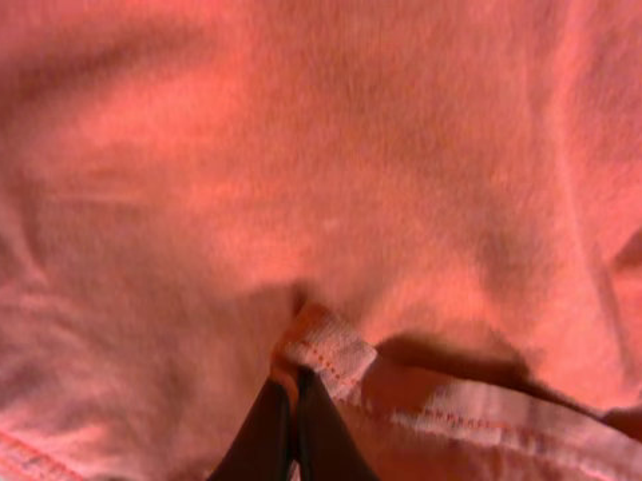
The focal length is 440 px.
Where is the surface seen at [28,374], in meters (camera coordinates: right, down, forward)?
(-0.063, 0.029, 0.089)

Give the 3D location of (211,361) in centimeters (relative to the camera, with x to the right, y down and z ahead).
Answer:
(-2.5, 2.8, 10.0)

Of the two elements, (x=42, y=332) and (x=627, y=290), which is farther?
(x=627, y=290)

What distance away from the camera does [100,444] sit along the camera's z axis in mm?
101

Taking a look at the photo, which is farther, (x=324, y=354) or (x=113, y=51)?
(x=324, y=354)

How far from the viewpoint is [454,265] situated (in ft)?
0.341

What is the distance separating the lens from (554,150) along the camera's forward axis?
0.097 m

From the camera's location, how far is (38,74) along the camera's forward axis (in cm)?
6.7

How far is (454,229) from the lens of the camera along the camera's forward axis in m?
0.099

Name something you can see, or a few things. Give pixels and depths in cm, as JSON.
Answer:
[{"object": "red-orange cloth", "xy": [324, 353], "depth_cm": 10.1}]

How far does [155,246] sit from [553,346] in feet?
0.347

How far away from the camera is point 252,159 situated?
84 mm

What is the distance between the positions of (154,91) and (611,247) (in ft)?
0.378

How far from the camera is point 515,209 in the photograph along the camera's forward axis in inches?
3.91

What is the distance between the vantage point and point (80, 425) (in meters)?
0.097

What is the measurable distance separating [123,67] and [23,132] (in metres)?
0.020

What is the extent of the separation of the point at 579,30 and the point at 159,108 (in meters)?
0.082

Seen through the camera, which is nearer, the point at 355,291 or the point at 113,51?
the point at 113,51
